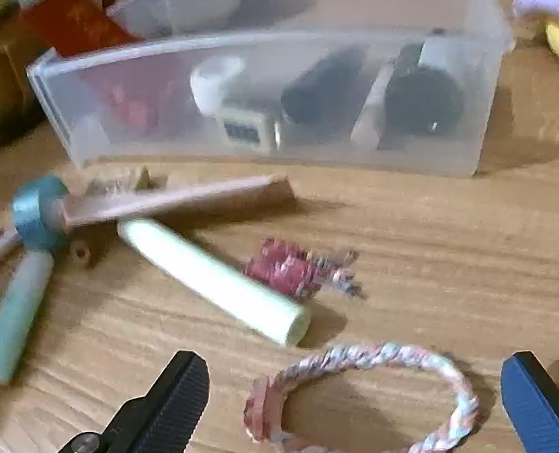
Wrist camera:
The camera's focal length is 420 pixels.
Which is closest to the camera between pixel (471, 26) and the teal tape roll?
=> Closer: the teal tape roll
